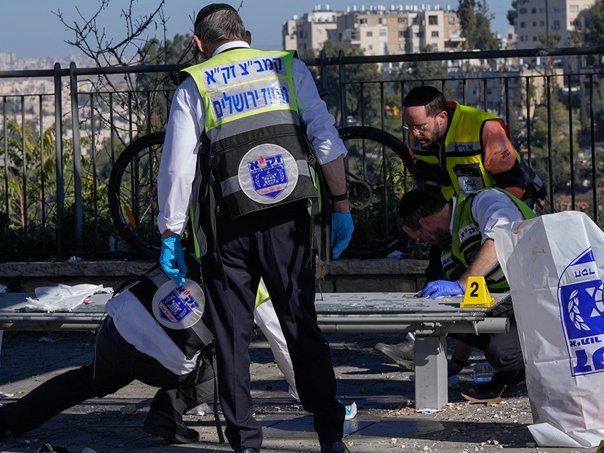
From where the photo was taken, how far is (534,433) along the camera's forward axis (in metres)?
3.73

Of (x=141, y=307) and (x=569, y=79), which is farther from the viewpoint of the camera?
(x=569, y=79)

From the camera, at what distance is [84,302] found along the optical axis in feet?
15.8

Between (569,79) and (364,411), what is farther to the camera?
(569,79)

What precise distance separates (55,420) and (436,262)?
226 centimetres

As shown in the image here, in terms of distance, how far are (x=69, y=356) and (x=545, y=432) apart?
3.53 m

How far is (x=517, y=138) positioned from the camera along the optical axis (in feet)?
25.8

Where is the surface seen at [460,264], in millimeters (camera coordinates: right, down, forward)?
(799, 194, 4783)

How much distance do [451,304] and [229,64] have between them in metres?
1.59

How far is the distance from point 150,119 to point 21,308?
3.10 meters

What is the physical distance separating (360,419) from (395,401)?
0.40m

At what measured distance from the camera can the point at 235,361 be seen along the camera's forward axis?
3.62m

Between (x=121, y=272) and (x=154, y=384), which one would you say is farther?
(x=121, y=272)

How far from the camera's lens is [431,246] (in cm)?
543

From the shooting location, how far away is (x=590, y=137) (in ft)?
23.3

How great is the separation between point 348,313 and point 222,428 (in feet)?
2.61

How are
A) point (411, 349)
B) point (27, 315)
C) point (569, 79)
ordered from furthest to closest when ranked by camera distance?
point (569, 79) → point (411, 349) → point (27, 315)

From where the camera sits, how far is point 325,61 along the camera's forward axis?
671 centimetres

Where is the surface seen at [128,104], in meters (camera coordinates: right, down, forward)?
(-1.34, -0.95, 7.26)

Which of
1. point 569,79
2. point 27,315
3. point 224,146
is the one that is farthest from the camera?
point 569,79

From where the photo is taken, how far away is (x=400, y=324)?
4278 mm

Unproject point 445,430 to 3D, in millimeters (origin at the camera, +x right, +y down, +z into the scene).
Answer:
(621, 881, 4079)

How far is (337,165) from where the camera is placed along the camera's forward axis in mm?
3643
